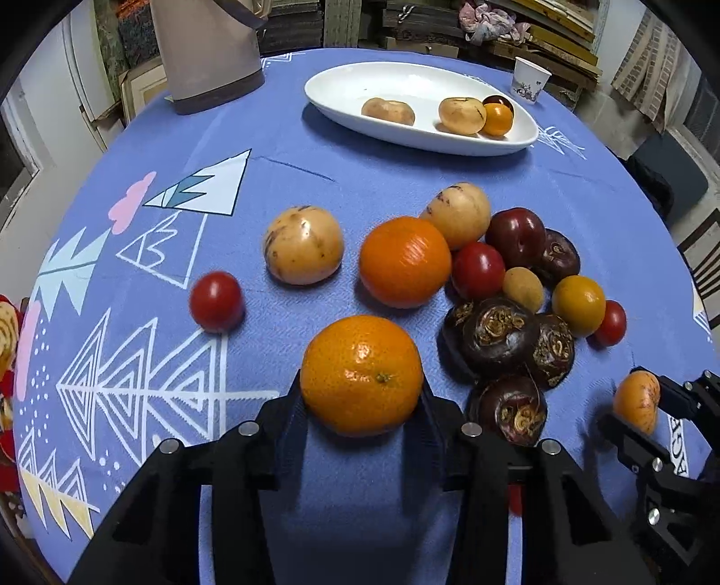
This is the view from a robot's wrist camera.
- pixel x=571, y=332 distance from viewpoint: 13.0 centimeters.
- pixel x=221, y=290 camera distance: 12.1 centimeters.
- distance from pixel x=257, y=402 to pixel x=278, y=283: 6.7 centimeters.
- pixel x=257, y=402 camera range: 12.3 centimeters.
- closest between pixel x=144, y=417 and pixel x=371, y=83: Pixel x=144, y=417.
- measured depth of pixel x=524, y=214: 13.7 centimeters.
- point-to-point distance pixel x=221, y=290–pixel x=144, y=417: 9.1 centimeters.
